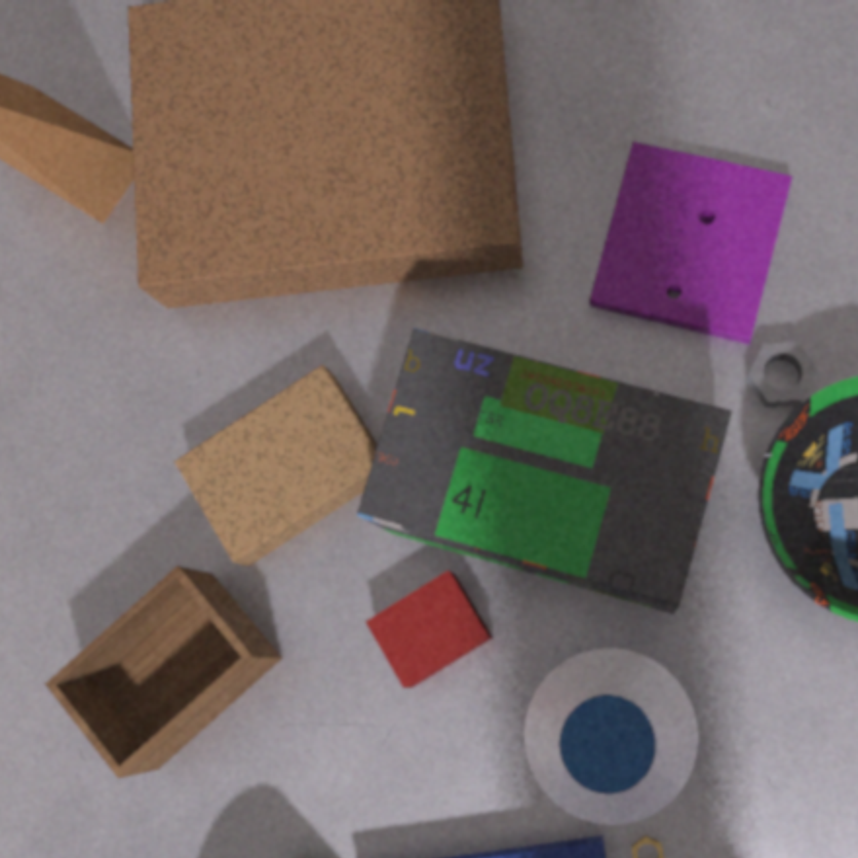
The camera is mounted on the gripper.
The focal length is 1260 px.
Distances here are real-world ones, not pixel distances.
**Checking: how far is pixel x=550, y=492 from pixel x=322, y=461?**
11.8 centimeters

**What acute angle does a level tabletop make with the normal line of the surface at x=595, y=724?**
90 degrees

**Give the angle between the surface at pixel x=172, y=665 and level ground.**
0 degrees

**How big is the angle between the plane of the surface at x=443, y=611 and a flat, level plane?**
0 degrees

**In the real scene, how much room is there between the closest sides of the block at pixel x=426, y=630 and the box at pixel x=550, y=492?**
0.9 centimeters

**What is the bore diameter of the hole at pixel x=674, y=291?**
0.7 centimeters

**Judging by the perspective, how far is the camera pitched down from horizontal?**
76 degrees

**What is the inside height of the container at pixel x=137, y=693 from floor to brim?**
4.1 centimeters

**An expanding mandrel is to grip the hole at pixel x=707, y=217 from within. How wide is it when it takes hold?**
0.7 centimeters

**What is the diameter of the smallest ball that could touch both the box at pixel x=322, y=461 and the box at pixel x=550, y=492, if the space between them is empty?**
0.7 centimeters

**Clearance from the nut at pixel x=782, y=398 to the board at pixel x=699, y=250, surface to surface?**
0.6 centimeters

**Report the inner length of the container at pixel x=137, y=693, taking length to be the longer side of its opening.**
6.8 centimeters

